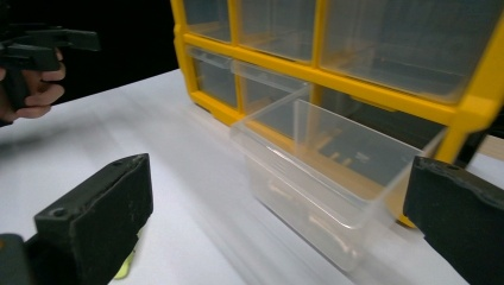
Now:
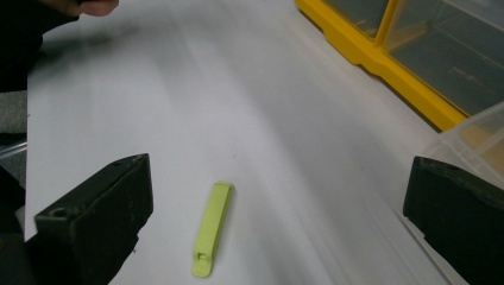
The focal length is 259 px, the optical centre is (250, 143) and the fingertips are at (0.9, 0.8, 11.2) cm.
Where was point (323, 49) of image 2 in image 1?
[212, 123]
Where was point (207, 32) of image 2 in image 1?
[127, 124]
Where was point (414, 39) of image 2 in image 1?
[264, 106]
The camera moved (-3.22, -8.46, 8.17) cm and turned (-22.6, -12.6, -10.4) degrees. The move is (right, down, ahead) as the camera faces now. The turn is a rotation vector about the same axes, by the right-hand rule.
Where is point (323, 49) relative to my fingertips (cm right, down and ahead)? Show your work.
In image 1: (212, 123)
Lens distortion: small
Without the rotation = (212, 123) rotated by (22.6, 12.6, 10.4) degrees = (283, 9)
Shift in x = 283 - 323 = -40 px
Pixels from centre = 283 - 250 = 33 px
Depth = (focal length * move right - pixels from centre * move ahead) / shift = (259 * (-3.22) - 33 * 8.17) / (-40) = (-833.98 - 269.61) / (-40) = -1103.59 / (-40) = 27.6 cm
Right of the camera = (x - centre x) * depth / focal length = (323 - 250) * 27.6 / 259 = 7.8 cm
Down from the camera = (y - centre y) * depth / focal length = (49 - 143) * 27.6 / 259 = -10.0 cm
Offset = (right, down, depth) - fingertips = (7.8, -10.0, 27.6) - (0.9, 0.8, 11.2) = (6.9, -10.8, 16.4) cm
Between the fingers? no
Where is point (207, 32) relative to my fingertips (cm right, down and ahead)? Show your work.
In image 1: (127, 124)
Lens distortion: small
Without the rotation = (127, 124) rotated by (22.6, 12.6, 10.4) degrees = (196, -1)
Shift in y = -1 - 32 = -33 px
Pixels from centre = -1 - 143 = -144 px
Depth = (focal length * move down - pixels from centre * move ahead) / shift = (259 * (-8.46) - (-144) * 8.17) / (-33) = (-2191.14 - (-1176.48)) / (-33) = -1014.66 / (-33) = 30.7 cm
Right of the camera = (x - centre x) * depth / focal length = (207 - 250) * 30.7 / 259 = -5.1 cm
Down from the camera = (y - centre y) * depth / focal length = (32 - 143) * 30.7 / 259 = -13.2 cm
Offset = (right, down, depth) - fingertips = (-5.1, -13.2, 30.7) - (0.9, 0.8, 11.2) = (-6.0, -14.0, 19.5) cm
Between the fingers? no
